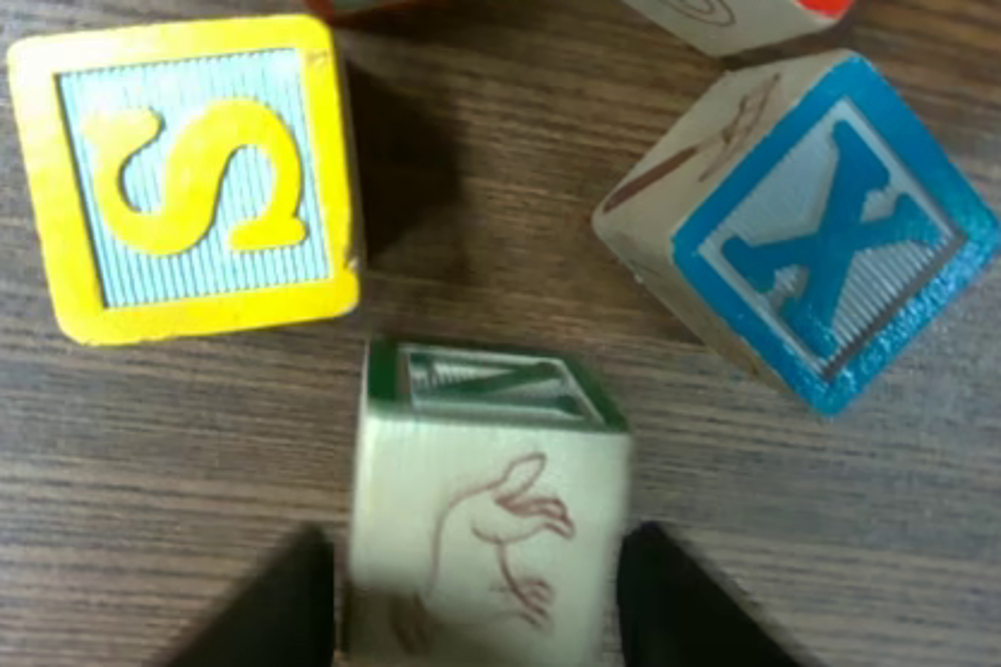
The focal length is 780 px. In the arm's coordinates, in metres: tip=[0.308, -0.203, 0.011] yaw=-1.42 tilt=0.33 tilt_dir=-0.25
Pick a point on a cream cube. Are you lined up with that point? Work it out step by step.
Cream cube: at (495, 442)
Spot straight below the gripper: (483, 565)
Error right in the picture: about 0.001 m
Error up in the picture: about 0.019 m
Picture right, in the arm's axes = (cos(yaw), sin(yaw)) = (cos(-1.42), sin(-1.42)) = (0.150, -0.989)
Picture up, in the arm's axes = (-sin(yaw), cos(yaw)) = (0.989, 0.150)
Move = error right * picture right + error up * picture up = 0.001 * (0.150, -0.989) + 0.019 * (0.989, 0.150) = (0.019, 0.002) m
New position = tip + move = (0.308, -0.203) + (0.019, 0.002) = (0.327, -0.201) m
Distance to move = sqrt(0.019^2 + 0.002^2) = 0.019 m
Lined up (within 0.02 m)? 0.019 < 0.02, so yes
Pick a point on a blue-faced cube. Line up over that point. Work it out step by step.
Blue-faced cube: at (800, 224)
Spot straight below the gripper: (483, 565)
Error right in the picture: about 0.033 m
Error up in the picture: about 0.043 m
Picture right, in the arm's axes = (cos(yaw), sin(yaw)) = (cos(-1.42), sin(-1.42)) = (0.150, -0.989)
Picture up, in the arm's axes = (-sin(yaw), cos(yaw)) = (0.989, 0.150)
Move = error right * picture right + error up * picture up = 0.033 * (0.150, -0.989) + 0.043 * (0.989, 0.150) = (0.047, -0.026) m
New position = tip + move = (0.308, -0.203) + (0.047, -0.026) = (0.355, -0.229) m
Distance to move = sqrt(0.047^2 + (-0.026)^2) = 0.054 m
Lined up before moving (within 0.02 m)? 0.054 >= 0.02, so no
